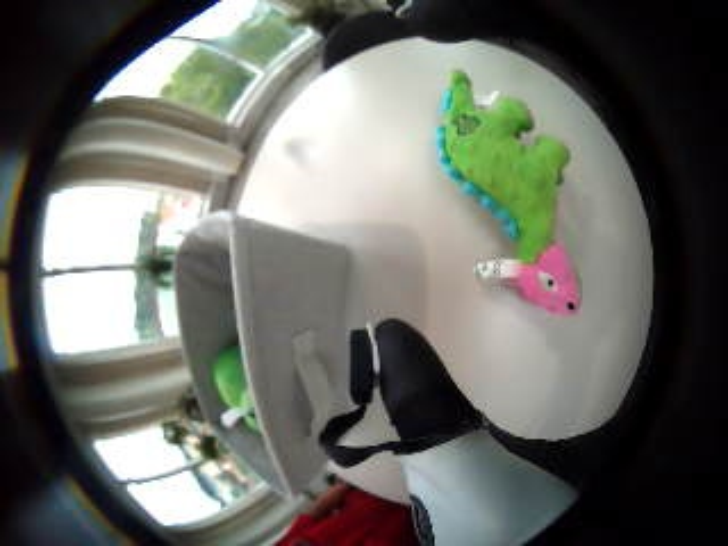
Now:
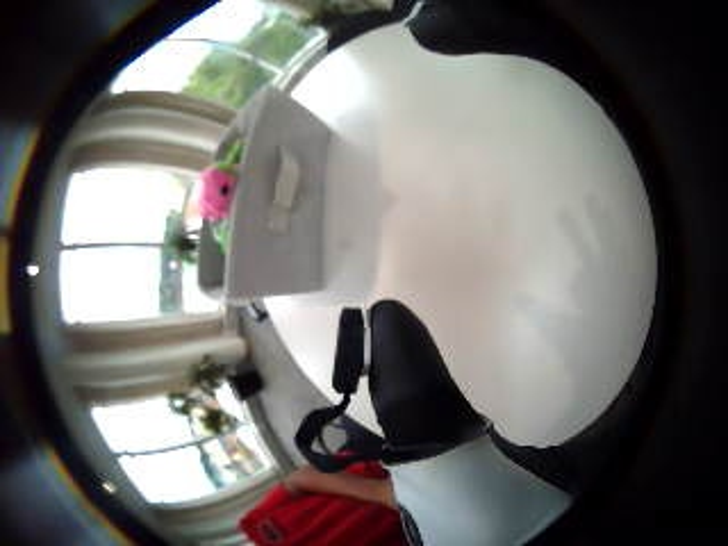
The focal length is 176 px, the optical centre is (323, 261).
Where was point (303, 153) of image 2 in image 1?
[330, 342]
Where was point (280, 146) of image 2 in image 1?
[308, 365]
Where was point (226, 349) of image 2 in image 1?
hidden
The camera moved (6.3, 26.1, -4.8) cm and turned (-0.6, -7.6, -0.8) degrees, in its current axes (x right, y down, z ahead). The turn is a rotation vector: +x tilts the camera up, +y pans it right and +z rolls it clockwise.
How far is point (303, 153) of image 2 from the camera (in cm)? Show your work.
Same point in image 1: (330, 342)
Lens distortion: too large to triangulate
Depth by eye ~ 24.4 cm
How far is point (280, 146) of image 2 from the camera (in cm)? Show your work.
Same point in image 1: (308, 365)
Lens distortion: too large to triangulate
Depth by eye ~ 21.1 cm
